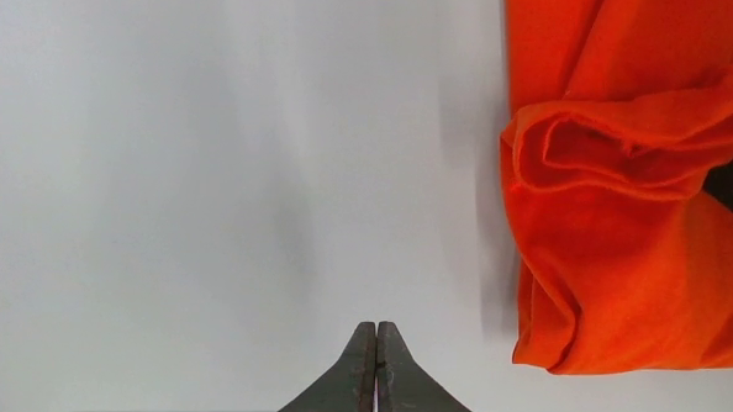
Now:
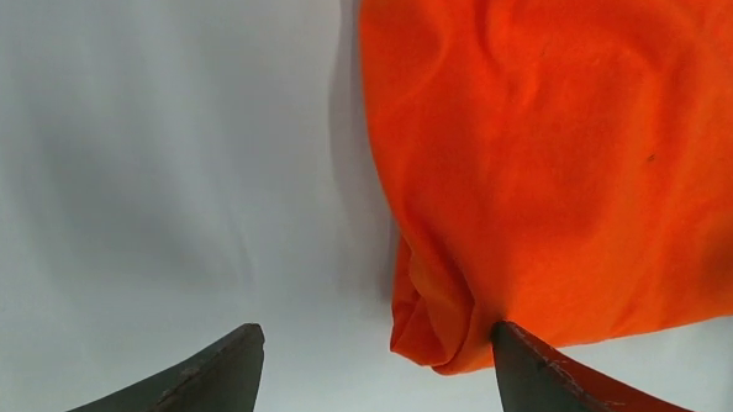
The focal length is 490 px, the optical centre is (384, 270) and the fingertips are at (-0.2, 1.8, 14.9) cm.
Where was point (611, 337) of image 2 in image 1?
[705, 367]
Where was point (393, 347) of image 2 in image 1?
[514, 357]
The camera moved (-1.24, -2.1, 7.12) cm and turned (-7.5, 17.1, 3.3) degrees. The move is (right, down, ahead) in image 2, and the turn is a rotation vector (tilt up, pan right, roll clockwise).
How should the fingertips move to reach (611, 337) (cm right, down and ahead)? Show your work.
In image 1: (705, 367)
Lens distortion: small
Corrected for the turn = (705, 367) rotated by (7.5, -17.1, -3.3) degrees = (525, 281)
Shift in x = 525 − 611 = -86 px
Pixels from centre = 525 − 384 = 141 px
Depth = (focal length × move right − pixels from centre × move ahead) / shift = (490 × (-1.24) − 141 × 7.12) / (-86) = (-607.6 − 1003.92) / (-86) = -1611.52 / (-86) = 18.7 cm
Right of the camera = (x − centre x) × depth / focal length = (611 − 384) × 18.7 / 490 = 8.7 cm
Down from the camera = (y − centre y) × depth / focal length = (337 − 270) × 18.7 / 490 = 2.6 cm
Offset = (right, down, depth) − fingertips = (8.7, 2.6, 18.7) − (-0.2, 1.8, 14.9) = (8.9, 0.8, 3.8) cm
Between the fingers? no
